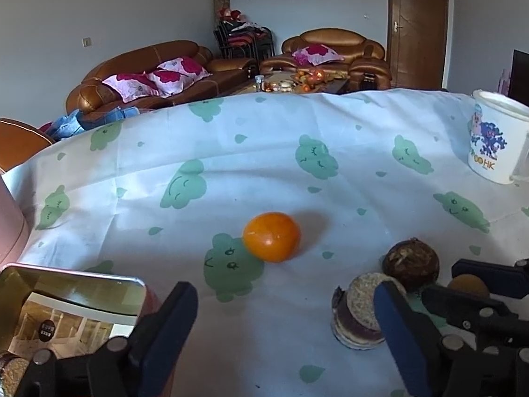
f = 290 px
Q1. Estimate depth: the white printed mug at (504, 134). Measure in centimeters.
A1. 24.6 centimeters

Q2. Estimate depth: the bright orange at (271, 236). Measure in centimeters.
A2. 18.9 centimeters

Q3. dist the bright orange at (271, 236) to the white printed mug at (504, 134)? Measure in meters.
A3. 0.284 meters

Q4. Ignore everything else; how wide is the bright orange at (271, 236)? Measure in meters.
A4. 0.039 meters

